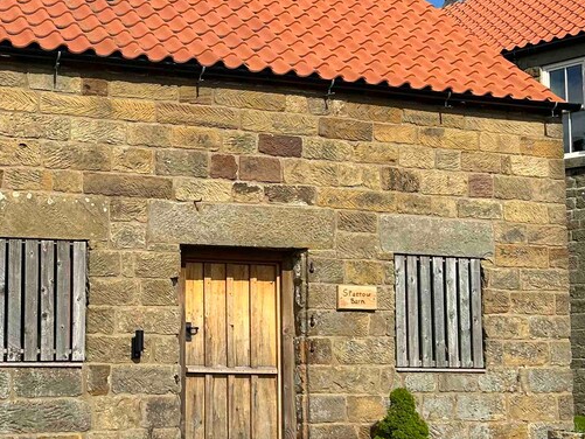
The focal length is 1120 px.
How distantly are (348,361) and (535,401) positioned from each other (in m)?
1.93

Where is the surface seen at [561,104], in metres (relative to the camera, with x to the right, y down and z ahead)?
(2.45, -1.06, 10.69)

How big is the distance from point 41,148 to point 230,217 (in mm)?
1666

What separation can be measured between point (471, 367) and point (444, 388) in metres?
0.34

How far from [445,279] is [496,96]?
5.68ft

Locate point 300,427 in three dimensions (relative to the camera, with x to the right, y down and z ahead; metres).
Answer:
(0.06, 1.73, 9.38)

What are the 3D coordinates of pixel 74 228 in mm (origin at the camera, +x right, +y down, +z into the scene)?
(-1692, 68, 8575)

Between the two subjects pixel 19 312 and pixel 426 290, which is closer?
pixel 19 312

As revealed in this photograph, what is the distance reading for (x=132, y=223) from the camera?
880 cm

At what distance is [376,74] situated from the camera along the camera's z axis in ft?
32.8

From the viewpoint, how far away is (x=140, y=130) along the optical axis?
894cm

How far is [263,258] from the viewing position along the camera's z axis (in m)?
9.57

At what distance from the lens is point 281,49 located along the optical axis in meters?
9.96

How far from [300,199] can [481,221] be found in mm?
1821

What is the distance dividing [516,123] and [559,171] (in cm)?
62

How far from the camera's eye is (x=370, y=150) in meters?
9.89

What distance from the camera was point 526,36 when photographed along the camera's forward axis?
1774 cm

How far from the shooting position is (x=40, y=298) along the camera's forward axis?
8.39 meters

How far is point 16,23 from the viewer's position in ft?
29.0

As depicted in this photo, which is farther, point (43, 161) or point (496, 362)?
point (496, 362)
